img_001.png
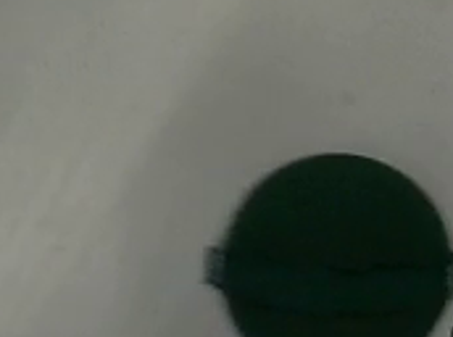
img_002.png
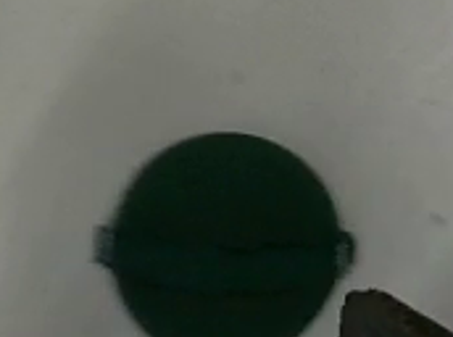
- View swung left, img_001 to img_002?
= no
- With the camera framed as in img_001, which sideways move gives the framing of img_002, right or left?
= right
